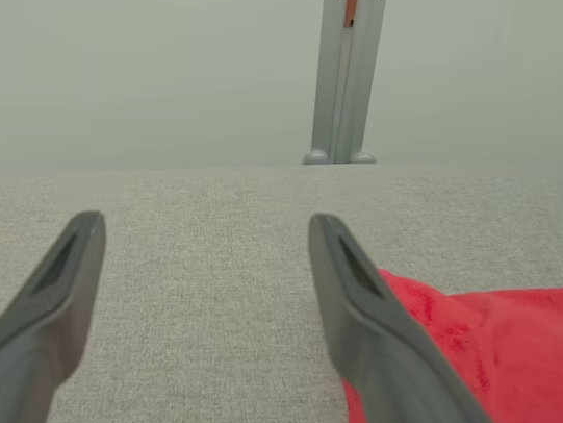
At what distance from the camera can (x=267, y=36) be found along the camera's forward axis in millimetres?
712

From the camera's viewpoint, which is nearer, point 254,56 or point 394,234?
point 394,234

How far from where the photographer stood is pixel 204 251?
1.128 ft

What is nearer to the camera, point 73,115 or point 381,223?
point 381,223

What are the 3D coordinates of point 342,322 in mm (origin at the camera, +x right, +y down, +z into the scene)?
(10, 18, 87)

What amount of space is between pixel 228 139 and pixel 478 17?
0.379 metres

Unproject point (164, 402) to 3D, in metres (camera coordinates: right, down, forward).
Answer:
(-0.057, 0.094, 0.243)

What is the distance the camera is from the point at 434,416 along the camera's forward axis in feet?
0.226

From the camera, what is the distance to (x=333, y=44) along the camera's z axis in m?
0.734

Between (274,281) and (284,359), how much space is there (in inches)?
2.40

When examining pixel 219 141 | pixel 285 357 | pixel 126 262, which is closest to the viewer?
pixel 285 357

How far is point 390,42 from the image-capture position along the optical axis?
73.2cm

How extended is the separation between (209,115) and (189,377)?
0.555 meters

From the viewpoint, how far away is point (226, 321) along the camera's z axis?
29.1 cm

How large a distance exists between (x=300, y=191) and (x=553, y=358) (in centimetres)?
23.2

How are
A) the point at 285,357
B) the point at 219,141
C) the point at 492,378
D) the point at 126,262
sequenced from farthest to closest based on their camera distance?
the point at 219,141
the point at 126,262
the point at 285,357
the point at 492,378

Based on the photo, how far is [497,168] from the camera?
496mm

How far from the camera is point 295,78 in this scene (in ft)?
2.466

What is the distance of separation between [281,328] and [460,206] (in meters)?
0.202

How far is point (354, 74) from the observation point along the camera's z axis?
29.70 inches

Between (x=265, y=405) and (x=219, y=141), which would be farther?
(x=219, y=141)

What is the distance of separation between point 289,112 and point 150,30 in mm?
237

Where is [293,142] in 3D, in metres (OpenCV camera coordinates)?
(0.018, -0.109, 0.804)
